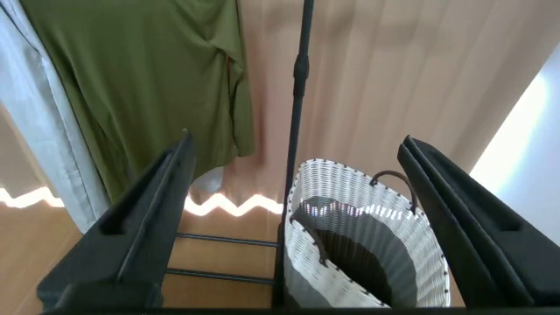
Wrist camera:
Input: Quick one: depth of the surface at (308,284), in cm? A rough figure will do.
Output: about 69 centimetres
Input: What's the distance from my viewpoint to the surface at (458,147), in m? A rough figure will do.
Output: about 1.05 metres
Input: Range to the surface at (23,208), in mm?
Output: about 1080 millimetres
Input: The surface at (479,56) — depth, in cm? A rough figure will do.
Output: about 83 centimetres
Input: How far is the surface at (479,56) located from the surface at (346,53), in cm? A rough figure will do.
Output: about 39 centimetres
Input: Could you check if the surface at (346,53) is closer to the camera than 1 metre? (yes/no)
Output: yes
